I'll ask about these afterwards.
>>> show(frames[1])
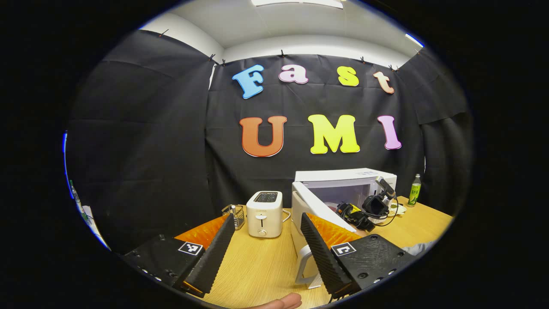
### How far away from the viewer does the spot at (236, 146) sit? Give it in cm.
81.7 cm

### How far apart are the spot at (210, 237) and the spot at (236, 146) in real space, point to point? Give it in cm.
76.4 cm

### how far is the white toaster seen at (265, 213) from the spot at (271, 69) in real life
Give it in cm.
106.0 cm

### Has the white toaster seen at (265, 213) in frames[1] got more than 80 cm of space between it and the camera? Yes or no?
no

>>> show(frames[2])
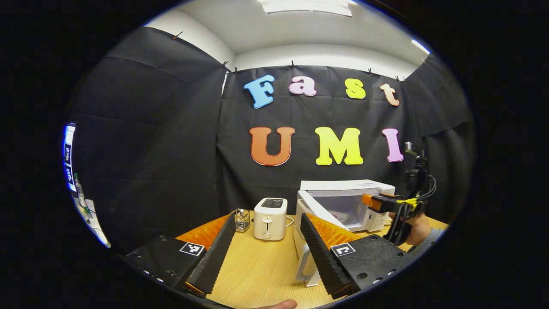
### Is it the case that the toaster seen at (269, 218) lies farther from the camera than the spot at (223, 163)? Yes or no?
no

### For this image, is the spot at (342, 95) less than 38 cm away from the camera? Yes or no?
no

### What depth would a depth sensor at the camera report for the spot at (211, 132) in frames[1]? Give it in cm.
80.4 cm

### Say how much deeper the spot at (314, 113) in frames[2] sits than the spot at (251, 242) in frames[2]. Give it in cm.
46.1 cm

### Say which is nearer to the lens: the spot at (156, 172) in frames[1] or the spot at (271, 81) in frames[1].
the spot at (156, 172) in frames[1]

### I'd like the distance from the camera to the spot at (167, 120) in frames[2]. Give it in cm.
55.5 cm

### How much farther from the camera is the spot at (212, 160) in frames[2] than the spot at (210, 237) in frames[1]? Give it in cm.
73.3 cm

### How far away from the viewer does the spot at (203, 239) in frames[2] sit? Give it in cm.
7.8 cm

